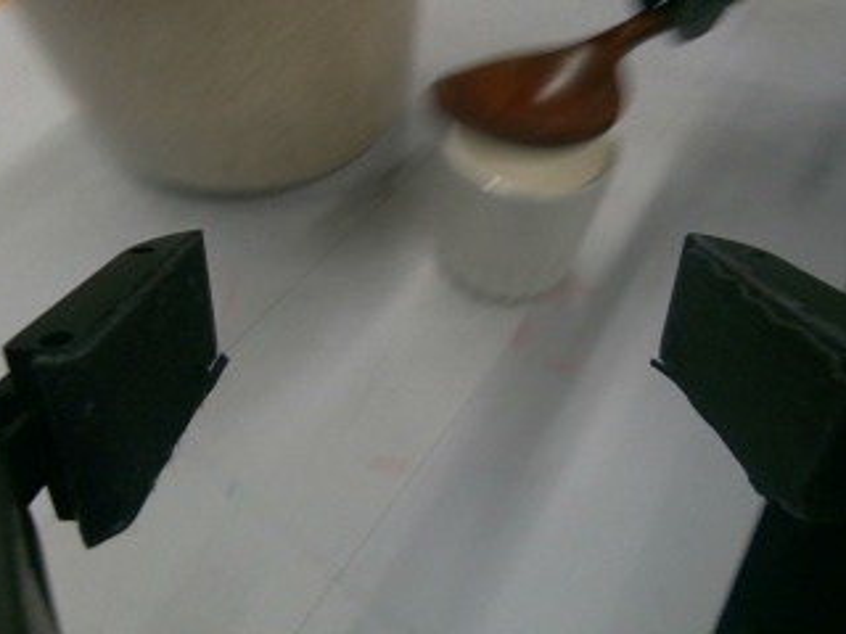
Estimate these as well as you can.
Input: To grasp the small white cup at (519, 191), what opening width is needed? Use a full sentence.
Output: Measured across, the small white cup at (519, 191) comes to 5.9 cm.
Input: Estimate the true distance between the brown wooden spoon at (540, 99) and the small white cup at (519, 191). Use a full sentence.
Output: The estimated distance from the small white cup at (519, 191) to the brown wooden spoon at (540, 99) is 3.1 cm.
